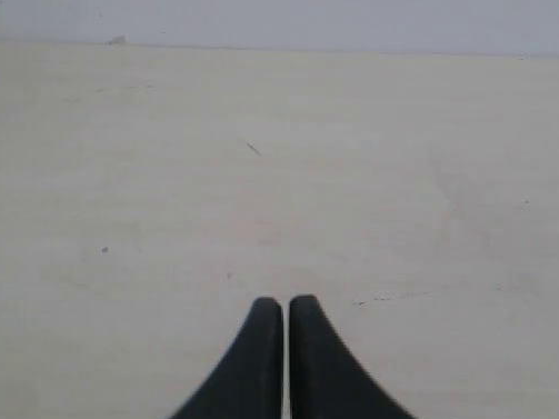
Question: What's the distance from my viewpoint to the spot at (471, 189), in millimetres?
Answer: 444 mm

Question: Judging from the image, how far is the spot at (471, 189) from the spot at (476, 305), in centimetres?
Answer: 12.7 cm

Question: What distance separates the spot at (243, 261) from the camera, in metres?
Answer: 0.376 m

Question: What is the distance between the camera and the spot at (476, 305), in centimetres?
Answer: 34.9 cm

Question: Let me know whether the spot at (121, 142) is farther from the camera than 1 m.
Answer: no

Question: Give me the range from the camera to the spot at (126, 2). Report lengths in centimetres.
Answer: 62.5 cm

